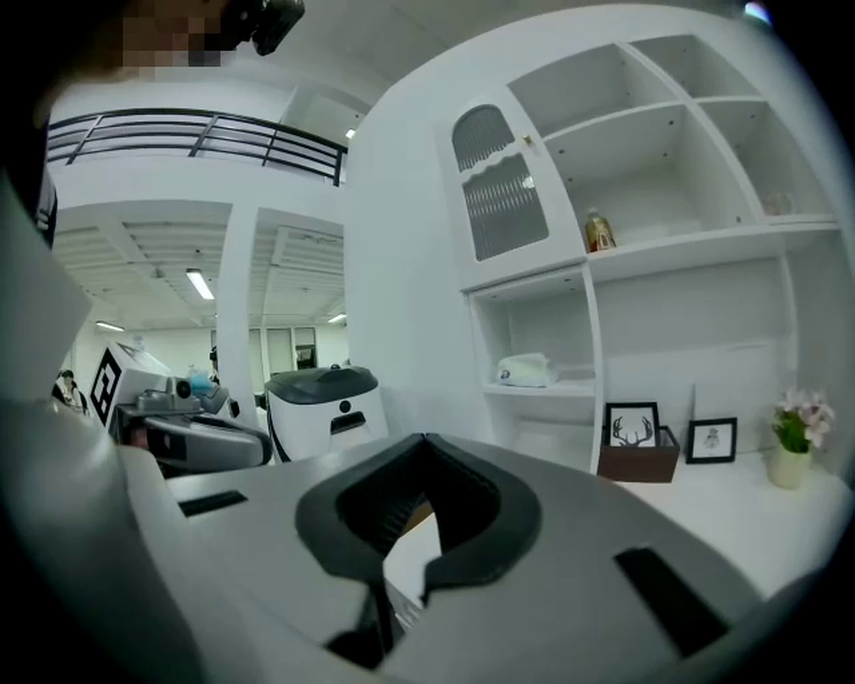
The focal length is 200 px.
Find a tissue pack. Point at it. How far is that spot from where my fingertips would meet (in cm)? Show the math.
Where the fingertips would meet: pixel (416, 433), depth ≈ 10.7 cm
Tissue pack: pixel (523, 370), depth ≈ 43.5 cm
Ahead = object depth − fingertip depth = 43.5 − 10.7 = 32.8 cm
Right of the fingertips ≈ 22.4 cm
Down from the fingertips ≈ 2.2 cm
Total distance = √(ahead² + right² + down²) = √(32.8² + 22.4² + 2.2²) = 39.8 cm
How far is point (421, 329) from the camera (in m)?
1.011
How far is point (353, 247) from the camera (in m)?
1.554
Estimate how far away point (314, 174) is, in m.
1.731
